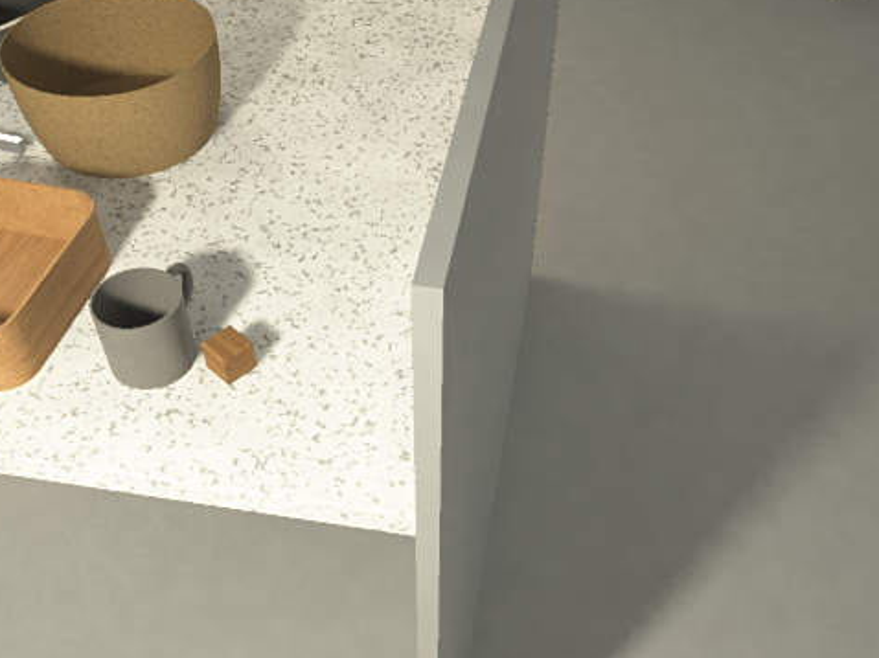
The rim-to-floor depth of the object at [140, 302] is 2.9 inches.
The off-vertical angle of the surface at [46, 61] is 8 deg.
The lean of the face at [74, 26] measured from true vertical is 4 deg.
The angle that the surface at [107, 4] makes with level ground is 88 deg.
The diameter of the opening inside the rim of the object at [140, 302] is 3.0 inches.
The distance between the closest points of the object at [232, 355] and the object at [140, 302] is 0.5 inches.
